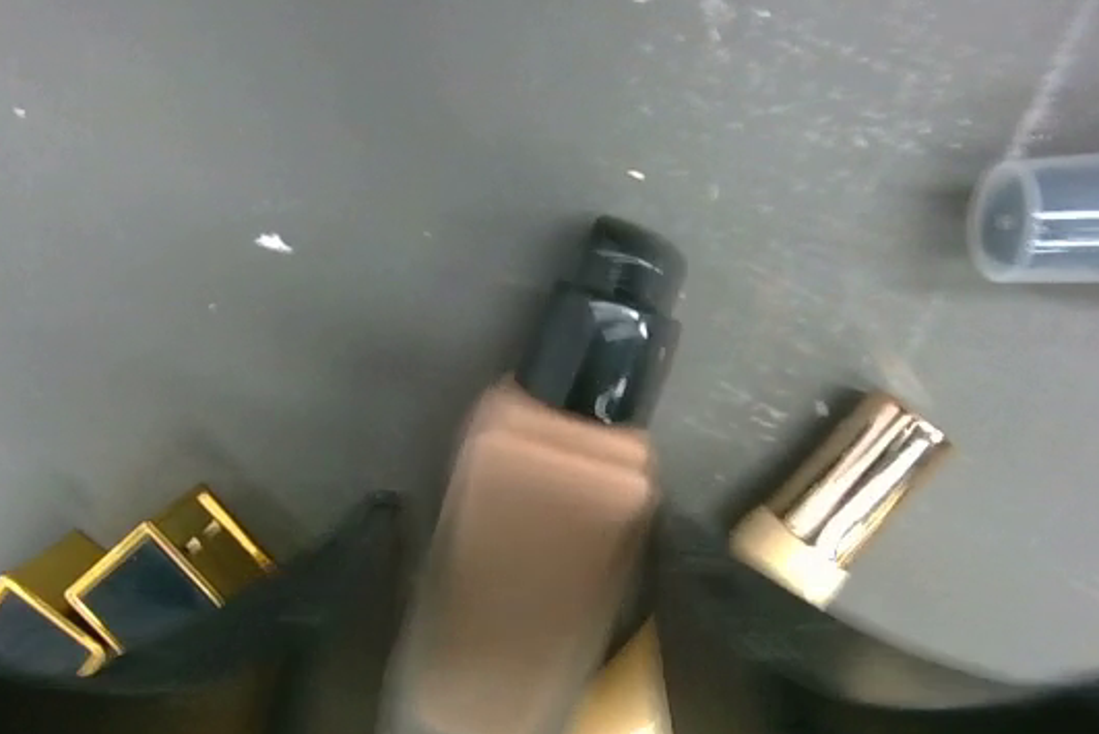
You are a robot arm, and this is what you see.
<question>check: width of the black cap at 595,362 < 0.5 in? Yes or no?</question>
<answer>no</answer>
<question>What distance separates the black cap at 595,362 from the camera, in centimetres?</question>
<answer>12.8 cm.</answer>
